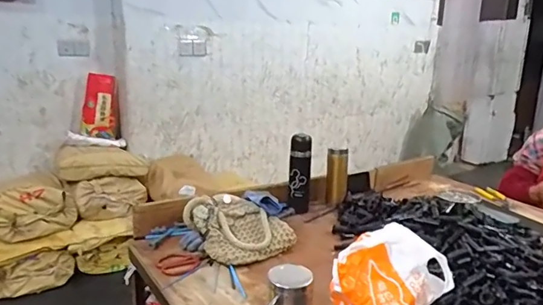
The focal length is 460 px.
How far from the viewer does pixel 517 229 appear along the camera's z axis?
1.176 metres

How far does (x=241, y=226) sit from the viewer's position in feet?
3.741

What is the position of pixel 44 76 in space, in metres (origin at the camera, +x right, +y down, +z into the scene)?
(-1.263, -0.422, 2.488)

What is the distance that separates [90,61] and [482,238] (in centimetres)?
231.3

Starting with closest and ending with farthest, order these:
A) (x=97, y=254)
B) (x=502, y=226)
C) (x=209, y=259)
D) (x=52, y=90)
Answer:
(x=209, y=259)
(x=502, y=226)
(x=97, y=254)
(x=52, y=90)

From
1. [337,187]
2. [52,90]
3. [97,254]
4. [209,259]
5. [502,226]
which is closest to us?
[209,259]

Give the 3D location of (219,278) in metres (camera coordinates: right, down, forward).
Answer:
(-0.113, 0.273, 0.981)

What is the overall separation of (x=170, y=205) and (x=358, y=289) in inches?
25.00

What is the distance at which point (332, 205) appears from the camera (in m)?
1.381

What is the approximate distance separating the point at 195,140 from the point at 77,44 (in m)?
0.850

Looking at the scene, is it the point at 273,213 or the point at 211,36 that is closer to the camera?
the point at 273,213

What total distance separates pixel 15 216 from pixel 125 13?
114.9 cm

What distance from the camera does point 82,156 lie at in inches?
86.75

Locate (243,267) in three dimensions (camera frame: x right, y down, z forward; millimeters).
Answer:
(-63, 259, 1021)

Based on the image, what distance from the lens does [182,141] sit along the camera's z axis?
2668mm

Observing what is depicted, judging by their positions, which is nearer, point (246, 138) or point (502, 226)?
point (502, 226)

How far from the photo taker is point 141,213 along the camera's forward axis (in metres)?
1.196

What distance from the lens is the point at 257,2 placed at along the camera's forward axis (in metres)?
2.639

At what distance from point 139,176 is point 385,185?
1.348 meters

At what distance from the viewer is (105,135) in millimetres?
2600

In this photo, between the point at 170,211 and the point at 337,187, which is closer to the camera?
the point at 170,211

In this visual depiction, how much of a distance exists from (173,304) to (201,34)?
80.53 inches

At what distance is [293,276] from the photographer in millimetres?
764
